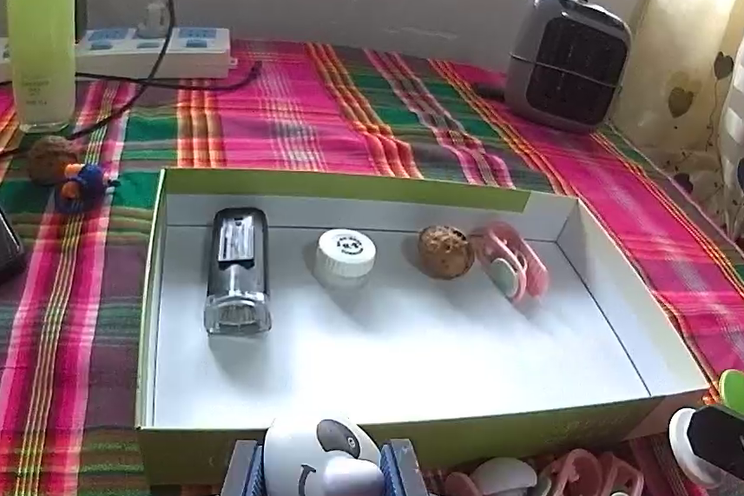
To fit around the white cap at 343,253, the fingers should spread 1.1 inches.
